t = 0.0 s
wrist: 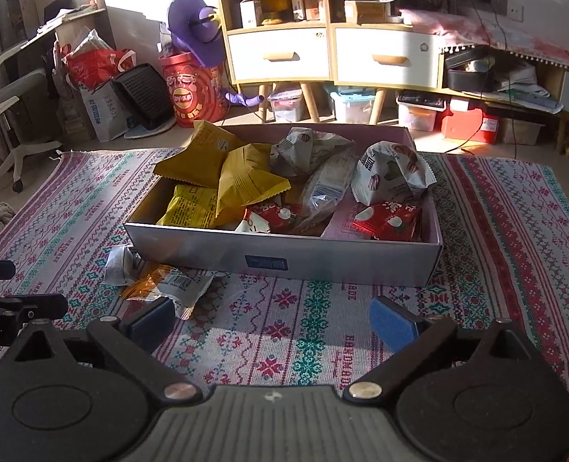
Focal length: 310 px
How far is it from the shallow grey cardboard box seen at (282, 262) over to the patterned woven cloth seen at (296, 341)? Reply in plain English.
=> Straight line: 5.9 centimetres.
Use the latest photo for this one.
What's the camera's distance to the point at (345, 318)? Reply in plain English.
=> Maybe 21.2 centimetres.
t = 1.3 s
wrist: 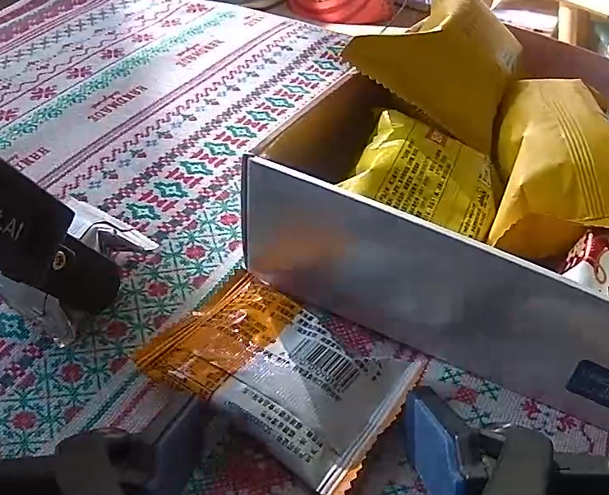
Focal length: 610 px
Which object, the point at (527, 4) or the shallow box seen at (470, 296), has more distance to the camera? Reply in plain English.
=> The point at (527, 4) is the more distant one.
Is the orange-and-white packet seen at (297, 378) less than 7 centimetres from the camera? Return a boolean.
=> false
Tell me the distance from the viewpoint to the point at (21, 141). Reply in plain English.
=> About 28.6 centimetres.
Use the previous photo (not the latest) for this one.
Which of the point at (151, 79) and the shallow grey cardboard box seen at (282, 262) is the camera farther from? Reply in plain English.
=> I'd go with the point at (151, 79).
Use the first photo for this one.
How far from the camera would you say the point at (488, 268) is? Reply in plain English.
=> About 22.7 centimetres.
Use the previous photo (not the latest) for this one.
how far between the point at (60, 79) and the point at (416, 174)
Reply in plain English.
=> Around 172.0 centimetres, point to point.
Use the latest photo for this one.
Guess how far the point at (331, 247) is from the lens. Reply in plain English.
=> It's 18.3 centimetres away.
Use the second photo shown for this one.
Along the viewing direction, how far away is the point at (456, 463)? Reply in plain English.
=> It's 9.7 centimetres away.
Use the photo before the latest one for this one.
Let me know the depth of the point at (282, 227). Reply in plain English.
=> It's 24.8 centimetres away.
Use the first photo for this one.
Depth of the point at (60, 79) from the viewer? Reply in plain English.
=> 116.4 centimetres or so.
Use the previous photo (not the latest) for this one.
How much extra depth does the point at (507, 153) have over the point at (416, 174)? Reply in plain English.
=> Around 72.5 centimetres deeper.
